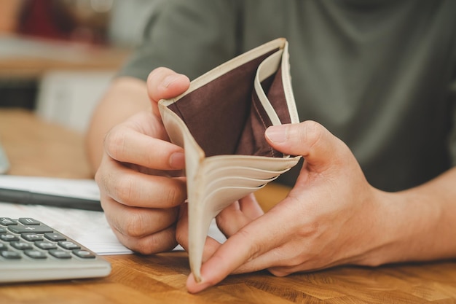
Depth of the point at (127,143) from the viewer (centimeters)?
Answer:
40.7 centimeters
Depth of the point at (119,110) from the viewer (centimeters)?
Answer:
56.3 centimeters
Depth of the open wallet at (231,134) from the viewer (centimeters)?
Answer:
43.7 centimeters
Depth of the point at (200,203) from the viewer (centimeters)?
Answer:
35.0 centimeters
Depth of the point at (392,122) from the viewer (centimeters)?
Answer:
65.0 centimeters
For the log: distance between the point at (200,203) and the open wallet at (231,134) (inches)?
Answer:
3.6 inches
